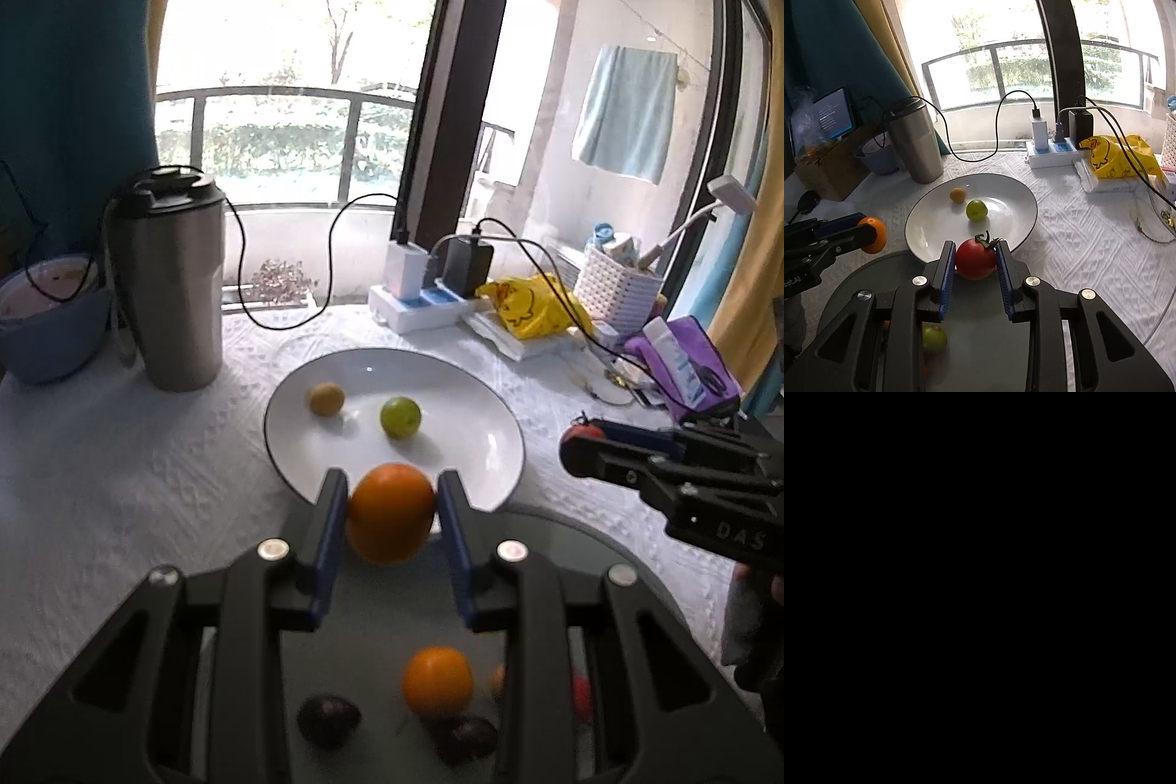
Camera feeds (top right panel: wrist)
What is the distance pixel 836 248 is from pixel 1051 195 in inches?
10.82

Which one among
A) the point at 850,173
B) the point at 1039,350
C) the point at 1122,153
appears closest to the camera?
the point at 1039,350

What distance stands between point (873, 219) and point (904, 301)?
11.6cm

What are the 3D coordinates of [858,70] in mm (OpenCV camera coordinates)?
(-350, -368, 361)

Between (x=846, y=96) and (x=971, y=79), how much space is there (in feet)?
4.875

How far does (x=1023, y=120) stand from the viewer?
1.620m

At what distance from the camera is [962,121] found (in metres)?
1.812

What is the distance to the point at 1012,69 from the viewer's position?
4.645ft

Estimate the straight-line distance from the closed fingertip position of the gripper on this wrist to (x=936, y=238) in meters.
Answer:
0.129

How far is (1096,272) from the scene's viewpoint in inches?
6.31

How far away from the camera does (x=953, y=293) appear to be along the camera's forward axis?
0.597ft

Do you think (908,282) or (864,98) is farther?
(864,98)

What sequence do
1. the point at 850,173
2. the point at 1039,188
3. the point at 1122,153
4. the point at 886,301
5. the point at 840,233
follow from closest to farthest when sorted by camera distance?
the point at 886,301, the point at 840,233, the point at 1122,153, the point at 1039,188, the point at 850,173

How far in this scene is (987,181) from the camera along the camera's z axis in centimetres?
29.5

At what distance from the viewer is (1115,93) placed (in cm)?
121.5

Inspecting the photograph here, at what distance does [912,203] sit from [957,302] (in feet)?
0.688

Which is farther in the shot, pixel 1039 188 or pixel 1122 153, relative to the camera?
pixel 1039 188

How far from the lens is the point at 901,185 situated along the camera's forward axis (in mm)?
385

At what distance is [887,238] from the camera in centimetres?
26.9

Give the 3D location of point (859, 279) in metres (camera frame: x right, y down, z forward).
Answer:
(-0.176, 0.123, 0.210)

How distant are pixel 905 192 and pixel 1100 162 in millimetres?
362

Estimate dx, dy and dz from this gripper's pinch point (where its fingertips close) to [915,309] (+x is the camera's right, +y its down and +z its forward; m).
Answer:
(-0.022, 0.007, -0.070)

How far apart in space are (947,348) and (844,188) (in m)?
0.446

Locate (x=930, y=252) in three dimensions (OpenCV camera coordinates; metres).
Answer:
(-0.061, 0.070, 0.220)

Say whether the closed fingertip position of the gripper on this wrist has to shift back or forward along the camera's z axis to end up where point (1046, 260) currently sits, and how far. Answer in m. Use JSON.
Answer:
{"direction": "forward", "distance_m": 0.063}

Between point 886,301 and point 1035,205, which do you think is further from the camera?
point 1035,205

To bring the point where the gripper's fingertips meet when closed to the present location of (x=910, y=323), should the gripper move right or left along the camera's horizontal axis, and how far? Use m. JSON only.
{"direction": "left", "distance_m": 0.022}
